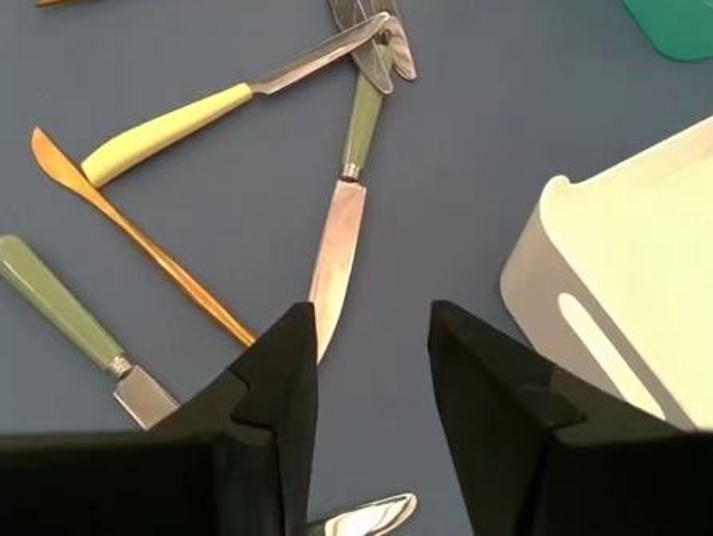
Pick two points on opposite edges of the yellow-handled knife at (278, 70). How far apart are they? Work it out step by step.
Physical span: about 22.0 cm
Edge pixels: (85, 174), (385, 13)
Span in the image = sqrt((385 - 85)^2 + (174 - 13)^2) = 340 px
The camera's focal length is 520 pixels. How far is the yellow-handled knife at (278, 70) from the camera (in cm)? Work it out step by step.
Depth = focal length * physical span / span in the image = 520 * 22.0 / 340 = 33.6 cm
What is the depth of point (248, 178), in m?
0.308
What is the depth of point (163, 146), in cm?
31.1
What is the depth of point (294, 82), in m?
0.337
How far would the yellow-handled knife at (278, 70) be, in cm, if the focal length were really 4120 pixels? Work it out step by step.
Depth = focal length * physical span / span in the image = 4120 * 22.0 / 340 = 266.6 cm
